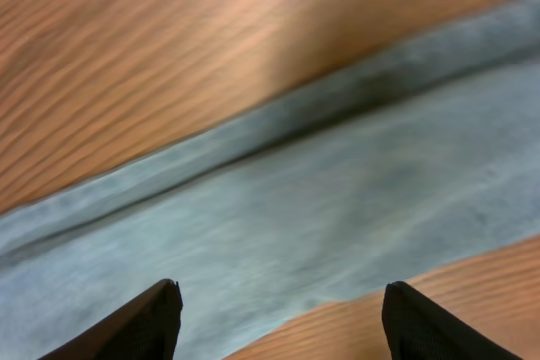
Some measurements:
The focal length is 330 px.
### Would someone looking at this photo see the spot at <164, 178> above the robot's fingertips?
yes

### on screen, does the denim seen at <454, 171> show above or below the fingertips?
above

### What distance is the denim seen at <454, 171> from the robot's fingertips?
181 mm

